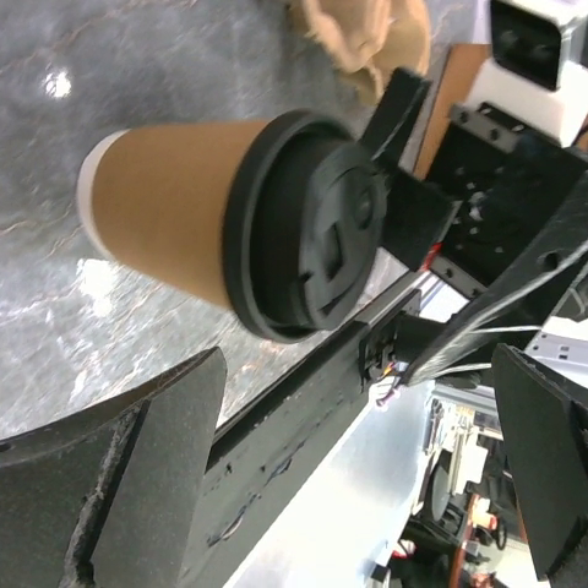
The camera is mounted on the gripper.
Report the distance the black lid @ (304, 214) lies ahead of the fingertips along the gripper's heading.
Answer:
3.2 cm.
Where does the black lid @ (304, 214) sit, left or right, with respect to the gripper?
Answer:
Left.
